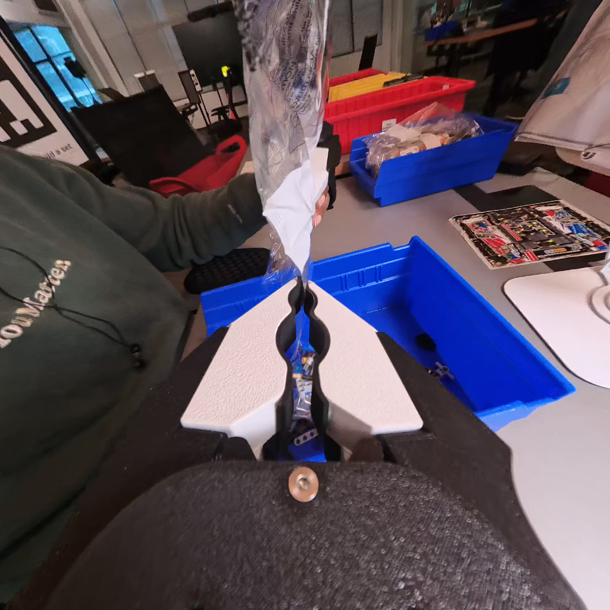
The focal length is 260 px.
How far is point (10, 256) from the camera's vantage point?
0.845 feet

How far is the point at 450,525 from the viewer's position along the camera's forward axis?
1.75 inches

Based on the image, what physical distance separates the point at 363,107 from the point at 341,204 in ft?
1.691

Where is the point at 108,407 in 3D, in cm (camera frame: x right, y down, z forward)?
(-22.1, 11.5, 28.8)

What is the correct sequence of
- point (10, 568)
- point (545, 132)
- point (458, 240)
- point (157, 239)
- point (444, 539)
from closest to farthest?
point (444, 539) < point (10, 568) < point (545, 132) < point (157, 239) < point (458, 240)

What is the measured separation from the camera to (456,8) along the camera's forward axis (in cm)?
338.1

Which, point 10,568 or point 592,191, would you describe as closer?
point 10,568

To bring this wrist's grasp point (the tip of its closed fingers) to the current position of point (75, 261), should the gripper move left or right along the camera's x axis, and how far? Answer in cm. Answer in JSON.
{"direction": "left", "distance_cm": 27.6}

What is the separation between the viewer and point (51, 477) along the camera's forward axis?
0.794 ft

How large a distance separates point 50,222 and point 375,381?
417mm

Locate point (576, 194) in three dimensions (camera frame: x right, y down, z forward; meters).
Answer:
(0.512, -0.209, 0.483)

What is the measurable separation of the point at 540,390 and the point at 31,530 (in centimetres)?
45.2

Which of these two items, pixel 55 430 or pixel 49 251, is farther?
pixel 49 251

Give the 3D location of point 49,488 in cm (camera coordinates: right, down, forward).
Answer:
(-24.0, 17.2, 24.0)

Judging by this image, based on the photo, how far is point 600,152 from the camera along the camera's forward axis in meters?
0.244

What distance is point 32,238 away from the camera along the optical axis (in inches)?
11.04

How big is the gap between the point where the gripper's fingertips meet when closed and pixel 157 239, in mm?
368

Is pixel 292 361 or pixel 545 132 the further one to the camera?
pixel 545 132

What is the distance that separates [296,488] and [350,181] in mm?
796

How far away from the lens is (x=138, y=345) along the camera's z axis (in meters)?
0.341

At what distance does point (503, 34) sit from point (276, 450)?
13.125 ft

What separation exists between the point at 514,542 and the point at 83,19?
800.4cm

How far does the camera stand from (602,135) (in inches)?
9.58

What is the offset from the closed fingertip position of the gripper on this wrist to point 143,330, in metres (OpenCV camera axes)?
(-0.225, 0.050, 0.204)

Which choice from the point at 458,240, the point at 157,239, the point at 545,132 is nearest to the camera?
the point at 545,132

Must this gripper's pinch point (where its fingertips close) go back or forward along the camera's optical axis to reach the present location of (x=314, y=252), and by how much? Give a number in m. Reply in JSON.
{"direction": "forward", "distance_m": 0.367}

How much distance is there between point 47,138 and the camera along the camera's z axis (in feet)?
1.881
